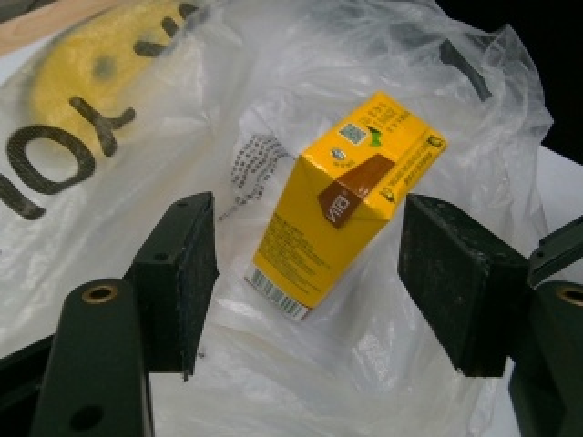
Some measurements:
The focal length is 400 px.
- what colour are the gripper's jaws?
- black
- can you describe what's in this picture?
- a yellow vita drink carton sits on a crumpled, see-through plastic bag with black lettering, between the two dark jaws of a gripper.
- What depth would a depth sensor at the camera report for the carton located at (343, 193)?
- 5.7in
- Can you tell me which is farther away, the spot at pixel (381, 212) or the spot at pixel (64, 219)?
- The spot at pixel (64, 219)
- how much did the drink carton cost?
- can't tell from the photo
